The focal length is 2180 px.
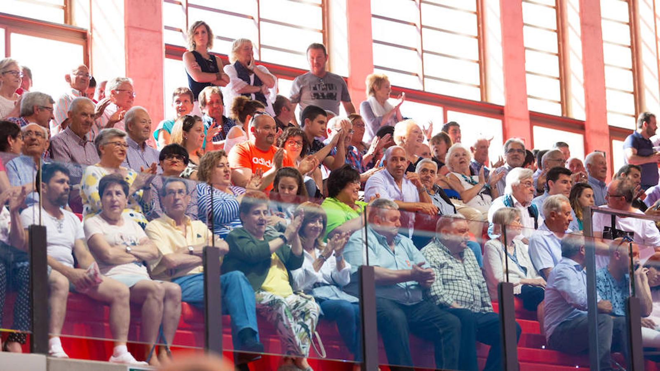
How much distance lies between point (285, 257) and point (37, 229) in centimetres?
193

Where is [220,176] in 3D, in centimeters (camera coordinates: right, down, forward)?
(-70, -6, 1396)

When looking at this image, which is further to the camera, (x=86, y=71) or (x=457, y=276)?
(x=86, y=71)

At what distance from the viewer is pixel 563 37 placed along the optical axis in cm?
3505

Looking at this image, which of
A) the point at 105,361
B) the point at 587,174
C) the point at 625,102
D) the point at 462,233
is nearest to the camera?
the point at 105,361

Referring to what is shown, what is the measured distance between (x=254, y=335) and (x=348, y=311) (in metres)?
0.97

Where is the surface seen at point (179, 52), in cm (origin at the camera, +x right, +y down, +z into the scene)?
(-181, -161, 2622)

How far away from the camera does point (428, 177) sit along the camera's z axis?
17958 millimetres

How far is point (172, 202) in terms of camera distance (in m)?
11.7

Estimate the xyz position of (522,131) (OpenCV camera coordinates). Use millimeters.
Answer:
(2898, -816, 32784)

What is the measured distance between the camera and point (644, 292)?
1529 centimetres

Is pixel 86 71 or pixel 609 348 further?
pixel 86 71

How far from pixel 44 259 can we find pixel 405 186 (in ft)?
22.4

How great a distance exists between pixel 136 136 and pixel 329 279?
354 centimetres

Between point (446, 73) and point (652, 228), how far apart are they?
1432 cm

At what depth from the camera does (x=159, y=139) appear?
17.8m

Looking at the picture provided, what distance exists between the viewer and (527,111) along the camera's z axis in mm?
33215

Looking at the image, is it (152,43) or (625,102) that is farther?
(625,102)

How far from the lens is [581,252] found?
14.7 metres

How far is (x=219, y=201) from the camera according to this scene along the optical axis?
38.9ft

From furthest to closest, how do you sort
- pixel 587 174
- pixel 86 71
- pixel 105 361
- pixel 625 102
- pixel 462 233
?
pixel 625 102
pixel 587 174
pixel 86 71
pixel 462 233
pixel 105 361

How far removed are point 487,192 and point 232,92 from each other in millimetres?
2537

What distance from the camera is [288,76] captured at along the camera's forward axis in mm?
28172
